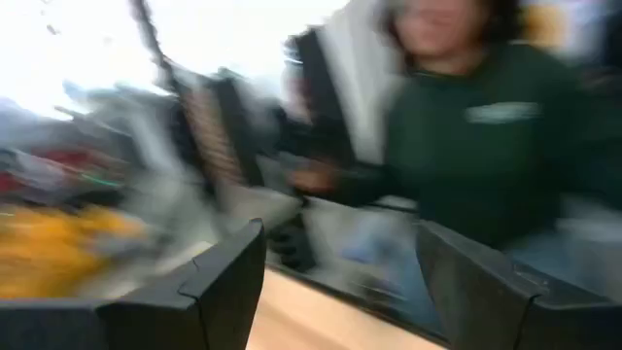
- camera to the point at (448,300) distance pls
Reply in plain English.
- Somewhere near 9 centimetres.
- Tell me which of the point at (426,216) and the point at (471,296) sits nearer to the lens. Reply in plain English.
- The point at (471,296) is the nearer one.
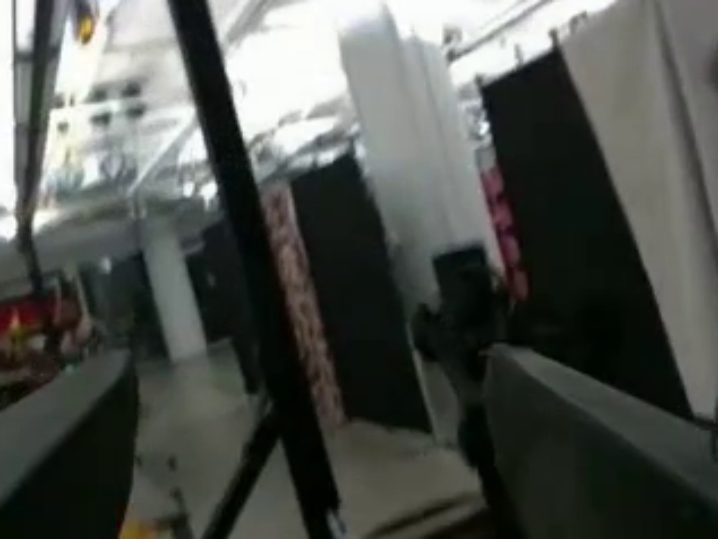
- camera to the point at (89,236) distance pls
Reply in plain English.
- Somewhere near 451 centimetres.
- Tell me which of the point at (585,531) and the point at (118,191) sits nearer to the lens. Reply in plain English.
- The point at (585,531) is the nearer one.
